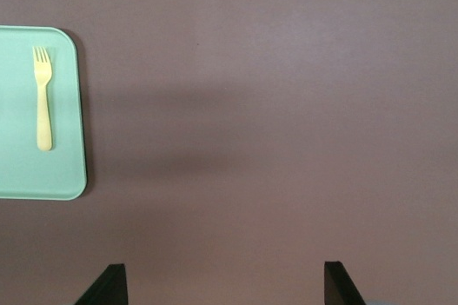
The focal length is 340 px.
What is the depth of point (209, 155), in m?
0.53
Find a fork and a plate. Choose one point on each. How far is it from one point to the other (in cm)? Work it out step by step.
Fork: pixel (42, 62), depth ≈ 49.2 cm
Plate: pixel (7, 165), depth ≈ 53.3 cm
Gap in the image plane ≈ 17.4 cm
Depth gap = 53.3 - 49.2 = 4.1 cm
Straight-line distance = √(gap in the image plane² + depth gap²) = √(17.4² + 4.1²) = 17.9 cm
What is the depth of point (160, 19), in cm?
48.3
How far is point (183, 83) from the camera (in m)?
0.50
